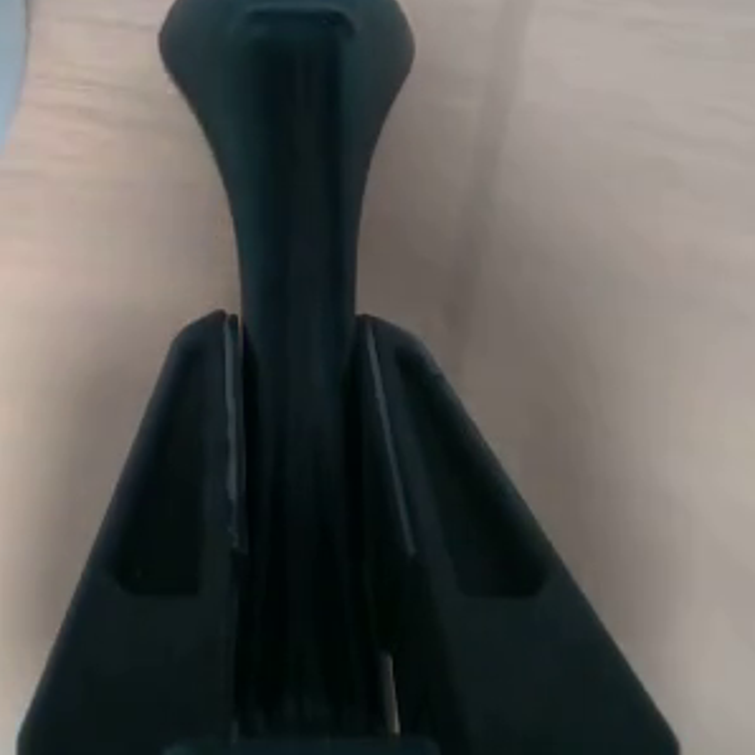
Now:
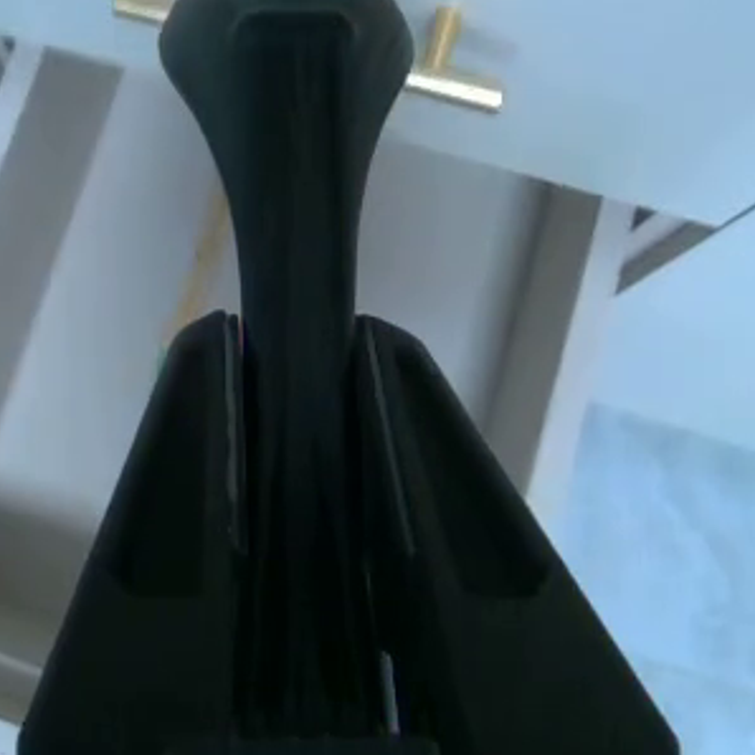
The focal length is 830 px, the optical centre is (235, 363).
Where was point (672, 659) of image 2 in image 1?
out of view
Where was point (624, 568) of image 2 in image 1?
out of view
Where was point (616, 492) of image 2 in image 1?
out of view
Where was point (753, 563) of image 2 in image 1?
out of view
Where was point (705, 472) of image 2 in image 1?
out of view
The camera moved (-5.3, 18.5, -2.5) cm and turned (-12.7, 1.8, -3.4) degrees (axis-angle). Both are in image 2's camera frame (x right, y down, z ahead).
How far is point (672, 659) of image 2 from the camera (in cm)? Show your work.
Match in image 1: out of view, so can't triangulate
Depth ≈ 83.6 cm
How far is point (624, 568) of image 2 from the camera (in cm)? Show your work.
Match in image 1: out of view, so can't triangulate
Depth ≈ 83.7 cm
